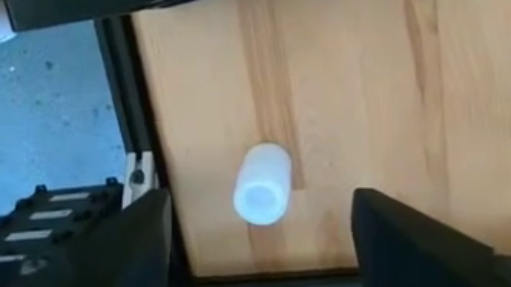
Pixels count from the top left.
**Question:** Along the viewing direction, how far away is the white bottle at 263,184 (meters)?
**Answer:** Around 0.292m.

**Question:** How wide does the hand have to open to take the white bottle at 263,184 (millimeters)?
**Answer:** Approximately 34mm.

